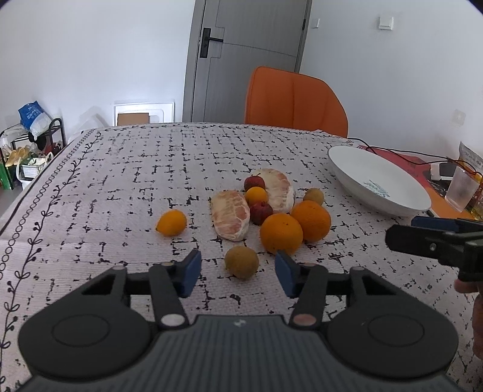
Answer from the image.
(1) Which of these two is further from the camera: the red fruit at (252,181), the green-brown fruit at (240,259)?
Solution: the red fruit
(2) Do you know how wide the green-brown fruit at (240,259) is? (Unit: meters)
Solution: 0.028 m
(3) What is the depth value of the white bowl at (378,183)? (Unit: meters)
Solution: 0.367 m
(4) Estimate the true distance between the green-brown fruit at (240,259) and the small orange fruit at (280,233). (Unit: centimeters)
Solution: 4.3 cm
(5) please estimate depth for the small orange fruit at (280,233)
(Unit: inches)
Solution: 7.5 in
